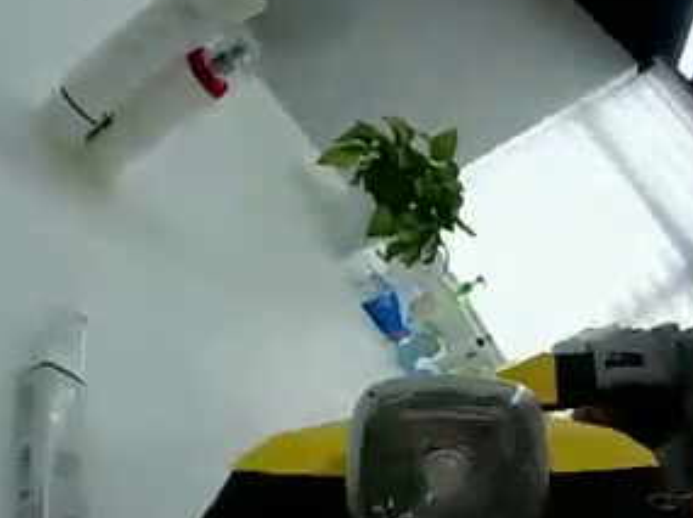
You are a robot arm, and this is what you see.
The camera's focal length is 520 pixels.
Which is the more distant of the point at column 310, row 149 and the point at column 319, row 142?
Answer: The point at column 319, row 142
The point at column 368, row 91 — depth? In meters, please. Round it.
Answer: About 2.9 meters
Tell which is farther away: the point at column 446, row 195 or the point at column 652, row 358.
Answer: The point at column 446, row 195
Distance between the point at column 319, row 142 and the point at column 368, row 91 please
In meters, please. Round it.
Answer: About 0.4 meters
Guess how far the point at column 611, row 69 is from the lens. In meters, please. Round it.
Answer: About 2.6 meters
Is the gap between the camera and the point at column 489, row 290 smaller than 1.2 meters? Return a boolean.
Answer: False
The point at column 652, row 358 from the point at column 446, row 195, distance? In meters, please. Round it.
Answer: About 1.0 meters
